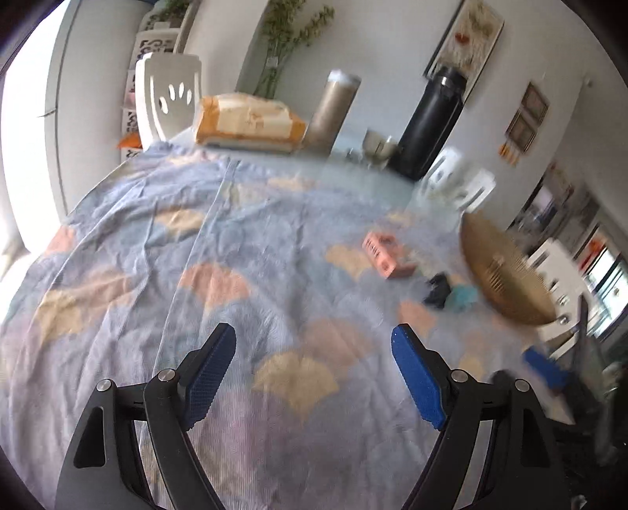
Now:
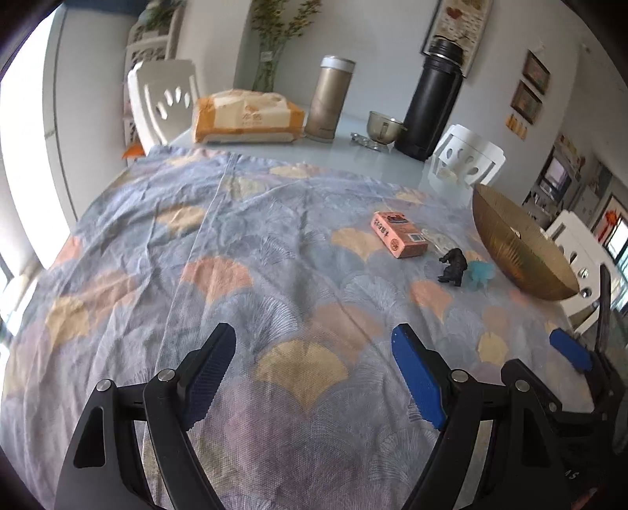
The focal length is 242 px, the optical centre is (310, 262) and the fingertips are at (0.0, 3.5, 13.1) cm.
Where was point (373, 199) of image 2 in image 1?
[365, 217]
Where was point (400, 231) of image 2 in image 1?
[391, 252]
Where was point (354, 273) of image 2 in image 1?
[346, 290]
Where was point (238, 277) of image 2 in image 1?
[236, 287]
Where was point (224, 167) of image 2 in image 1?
[223, 172]
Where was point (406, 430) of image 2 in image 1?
[391, 441]
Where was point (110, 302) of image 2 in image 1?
[105, 301]
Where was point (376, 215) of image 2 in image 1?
[368, 235]
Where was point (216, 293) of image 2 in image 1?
[214, 301]
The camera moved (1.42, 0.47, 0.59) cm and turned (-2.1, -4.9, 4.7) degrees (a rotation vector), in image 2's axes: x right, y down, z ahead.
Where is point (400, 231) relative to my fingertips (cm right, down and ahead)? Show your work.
Match in image 1: (391, 252)
Lens distortion: too large to triangulate
Depth by eye: about 23.8 cm
Right of the camera: about 9.3 cm
Down from the camera: about -3.2 cm
From the fingertips = (right, down, depth) - fingertips = (9.3, -3.2, 23.8) - (0.0, 3.5, 13.1) = (9.3, -6.7, 10.7) cm
Would the fingertips close on that exact spot? no
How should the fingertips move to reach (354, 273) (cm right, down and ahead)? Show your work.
Match in image 1: (346, 290)
Lens distortion: small
Corrected for the turn = (346, 290) rotated by (2.1, 4.9, -4.7) degrees = (369, 278)
Disparity in x = 369 - 354 = 15 px
Pixels from centre = 369 - 310 = 59 px
Depth = (focal length * move right - pixels from centre * move ahead) / disparity = (242 * 1.42 - 59 * 0.59) / 15 = (343.64 - 34.81) / 15 = 308.83 / 15 = 20.6 cm
Right of the camera = (x - centre x) * depth / focal length = (354 - 310) * 20.6 / 242 = 3.7 cm
Down from the camera = (y - centre y) * depth / focal length = (273 - 262) * 20.6 / 242 = 0.9 cm
From the fingertips = (right, down, depth) - fingertips = (3.7, 0.9, 20.6) - (0.0, 3.5, 13.1) = (3.7, -2.6, 7.5) cm
Would the fingertips close on that exact spot? no
